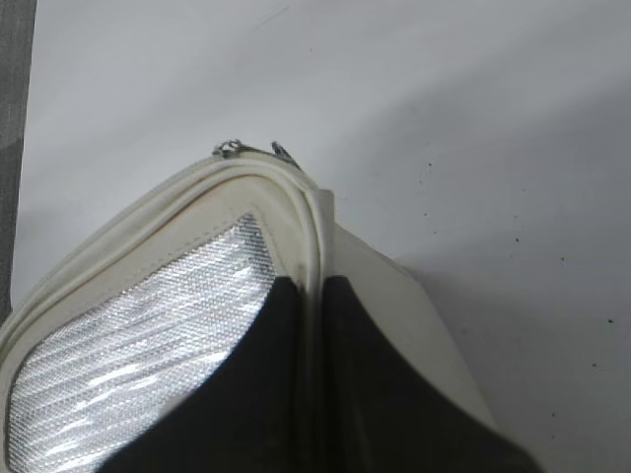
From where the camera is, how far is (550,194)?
0.263m

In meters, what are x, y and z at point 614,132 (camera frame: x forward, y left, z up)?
(0.255, -0.155, 0.045)

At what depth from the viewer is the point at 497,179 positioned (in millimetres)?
275

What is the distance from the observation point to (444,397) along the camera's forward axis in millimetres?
72

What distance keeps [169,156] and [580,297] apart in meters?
0.301

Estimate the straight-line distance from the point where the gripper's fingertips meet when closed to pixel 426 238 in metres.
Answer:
0.177

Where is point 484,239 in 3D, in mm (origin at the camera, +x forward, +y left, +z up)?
(270, -93, -12)

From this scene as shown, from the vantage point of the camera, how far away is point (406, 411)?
68 mm

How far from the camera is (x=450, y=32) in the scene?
1.019 feet

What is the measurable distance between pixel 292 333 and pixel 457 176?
0.216 meters

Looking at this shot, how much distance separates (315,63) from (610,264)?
0.752 ft

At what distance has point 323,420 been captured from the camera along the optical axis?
94mm

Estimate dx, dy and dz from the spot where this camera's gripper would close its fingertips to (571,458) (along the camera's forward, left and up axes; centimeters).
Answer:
(11.0, -12.1, -8.9)

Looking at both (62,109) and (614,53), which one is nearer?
(614,53)

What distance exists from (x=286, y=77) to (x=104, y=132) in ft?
0.606

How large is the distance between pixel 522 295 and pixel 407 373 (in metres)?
0.203

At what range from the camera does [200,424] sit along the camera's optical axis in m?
0.065

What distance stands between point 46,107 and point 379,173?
1.209 feet

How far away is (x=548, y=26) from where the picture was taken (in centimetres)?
28.3

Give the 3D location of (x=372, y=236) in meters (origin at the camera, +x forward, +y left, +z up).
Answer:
(0.300, -0.034, -0.011)

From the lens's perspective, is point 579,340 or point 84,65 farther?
point 84,65

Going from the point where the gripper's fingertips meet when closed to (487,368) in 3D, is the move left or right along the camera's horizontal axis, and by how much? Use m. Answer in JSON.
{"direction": "right", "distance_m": 0.090}

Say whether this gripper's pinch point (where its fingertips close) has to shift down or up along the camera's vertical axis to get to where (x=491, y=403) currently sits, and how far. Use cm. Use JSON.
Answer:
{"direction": "down", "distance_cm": 7.0}

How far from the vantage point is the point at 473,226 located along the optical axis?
0.274 metres

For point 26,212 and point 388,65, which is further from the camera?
point 26,212
